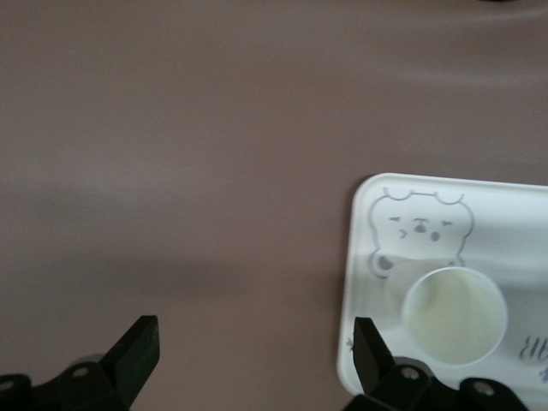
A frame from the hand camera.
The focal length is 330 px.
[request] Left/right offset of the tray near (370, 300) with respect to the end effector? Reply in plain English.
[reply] The side offset from the fingertips to the tray near (370, 300) works out to 0.103 m to the right.
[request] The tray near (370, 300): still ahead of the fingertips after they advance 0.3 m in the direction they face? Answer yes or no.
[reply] no
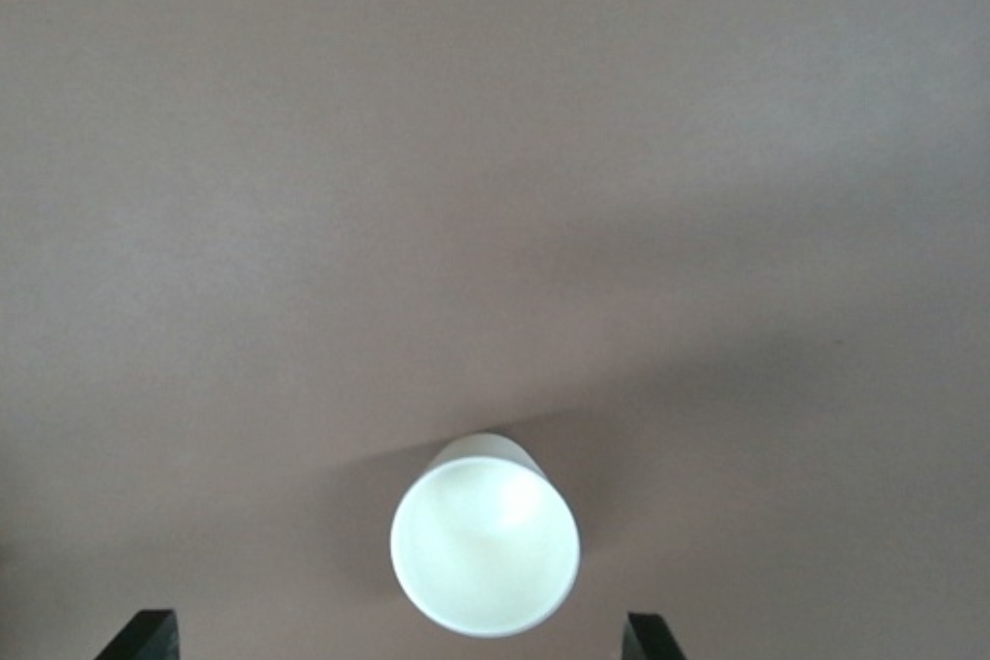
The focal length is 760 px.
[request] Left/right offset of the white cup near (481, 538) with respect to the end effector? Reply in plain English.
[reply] The side offset from the fingertips to the white cup near (481, 538) works out to 0.027 m to the right.
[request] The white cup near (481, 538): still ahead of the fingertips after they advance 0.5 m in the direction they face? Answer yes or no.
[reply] no
